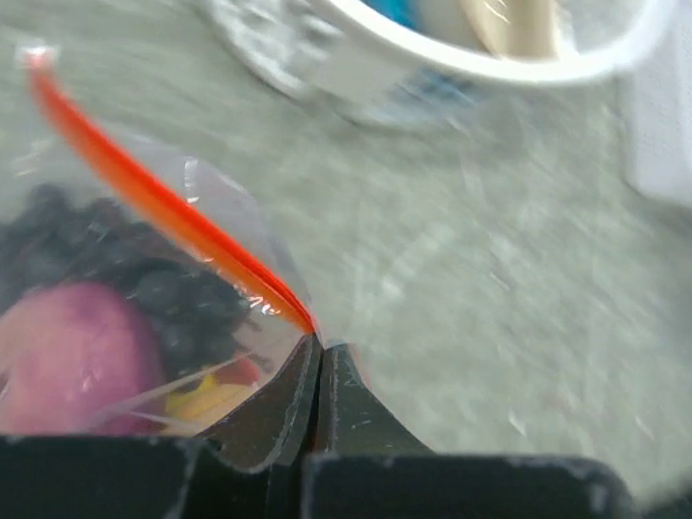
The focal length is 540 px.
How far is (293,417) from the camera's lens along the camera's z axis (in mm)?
89

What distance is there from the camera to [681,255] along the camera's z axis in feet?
2.143

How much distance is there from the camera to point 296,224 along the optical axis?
0.448 meters

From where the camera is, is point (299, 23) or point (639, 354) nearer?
point (299, 23)

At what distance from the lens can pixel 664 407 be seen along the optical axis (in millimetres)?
590

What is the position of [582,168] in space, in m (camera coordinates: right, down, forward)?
(0.268, -0.103, 0.607)

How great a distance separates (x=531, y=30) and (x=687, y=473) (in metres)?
0.510

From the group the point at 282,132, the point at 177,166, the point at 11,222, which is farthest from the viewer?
the point at 282,132

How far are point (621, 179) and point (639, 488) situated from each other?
35.0 cm

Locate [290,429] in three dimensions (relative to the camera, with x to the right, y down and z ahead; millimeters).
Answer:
(-9, 27, 83)

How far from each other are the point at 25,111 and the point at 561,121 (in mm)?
525

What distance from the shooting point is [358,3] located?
12.40 inches

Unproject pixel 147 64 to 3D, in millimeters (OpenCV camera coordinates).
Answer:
(-155, -152, 423)

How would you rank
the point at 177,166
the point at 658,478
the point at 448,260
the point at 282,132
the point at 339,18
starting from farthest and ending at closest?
the point at 658,478
the point at 448,260
the point at 282,132
the point at 177,166
the point at 339,18

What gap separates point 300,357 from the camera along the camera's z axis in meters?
0.125

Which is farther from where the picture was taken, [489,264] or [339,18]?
[489,264]

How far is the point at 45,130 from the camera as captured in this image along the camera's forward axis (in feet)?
1.253

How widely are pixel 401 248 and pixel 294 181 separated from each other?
0.113 meters

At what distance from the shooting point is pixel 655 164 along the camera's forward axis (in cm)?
58.9

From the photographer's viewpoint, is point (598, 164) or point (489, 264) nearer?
point (489, 264)

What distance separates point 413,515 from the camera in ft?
0.099

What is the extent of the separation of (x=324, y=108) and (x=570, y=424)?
1.286ft

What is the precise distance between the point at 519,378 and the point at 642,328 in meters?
0.193
